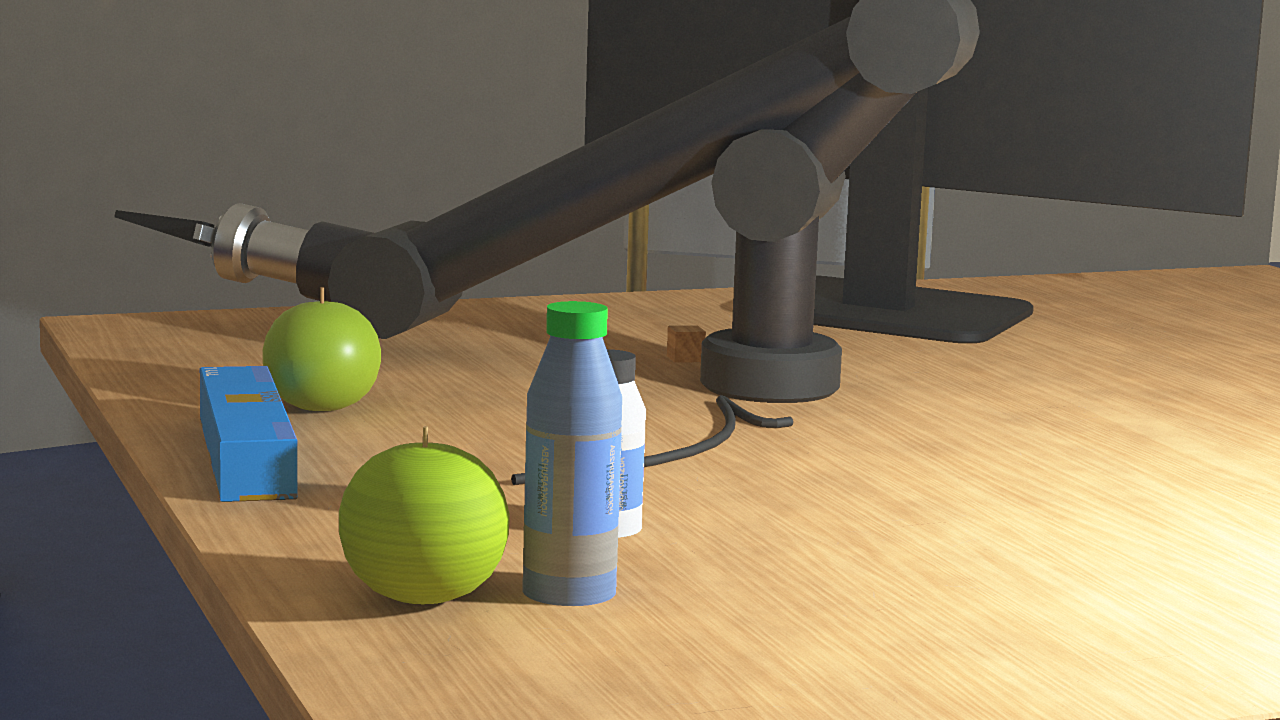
- How far does the camera sit from the cube at pixel (685, 343) in m? Answer in a sentence.
- Measured from the camera, the cube at pixel (685, 343) is 1.65 m away.
- Tell me whether the monitor at pixel (980, 128) is closer to the camera than the box at pixel (248, 434). Return a boolean.
- False
- How far apart, point to point, are the bottle at pixel (572, 463) and the cube at pixel (685, 343) in m? Answer in a sentence.
- The distance of the bottle at pixel (572, 463) from the cube at pixel (685, 343) is about 0.57 m.
